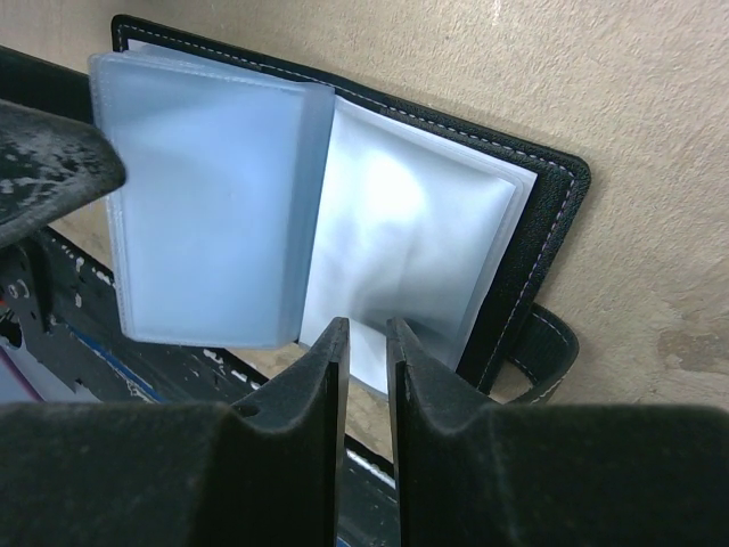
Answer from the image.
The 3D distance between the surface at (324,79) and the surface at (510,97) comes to 2 in.
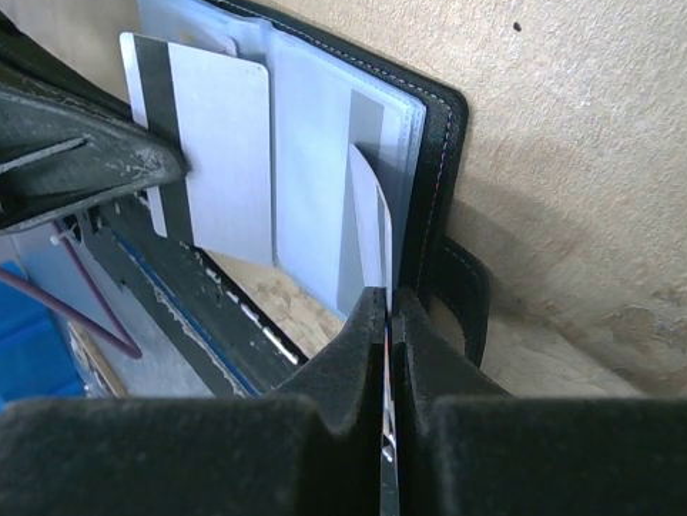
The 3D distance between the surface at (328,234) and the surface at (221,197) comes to 2 in.
